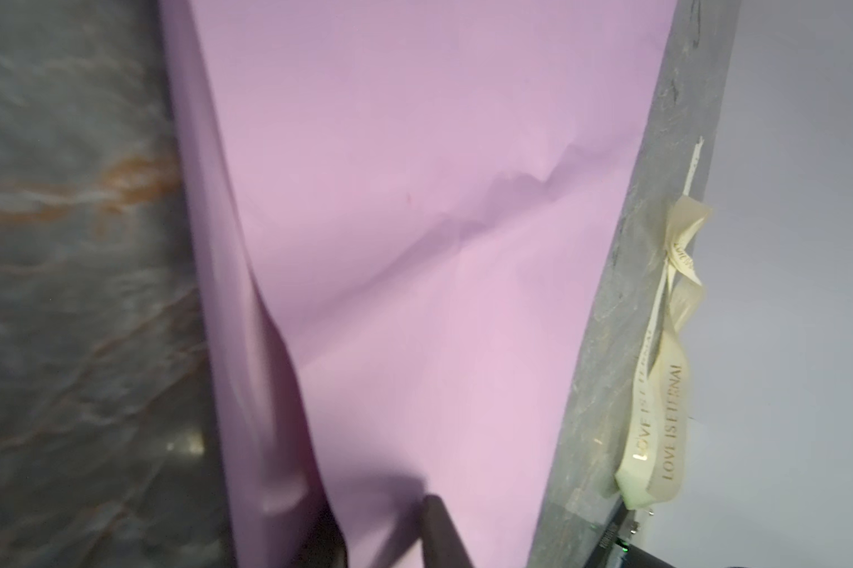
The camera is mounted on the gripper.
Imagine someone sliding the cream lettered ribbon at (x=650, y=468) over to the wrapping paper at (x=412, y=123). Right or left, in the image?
left
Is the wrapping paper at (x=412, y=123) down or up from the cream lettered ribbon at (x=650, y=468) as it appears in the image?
up
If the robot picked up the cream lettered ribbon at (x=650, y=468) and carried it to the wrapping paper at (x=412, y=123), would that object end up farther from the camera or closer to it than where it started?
closer
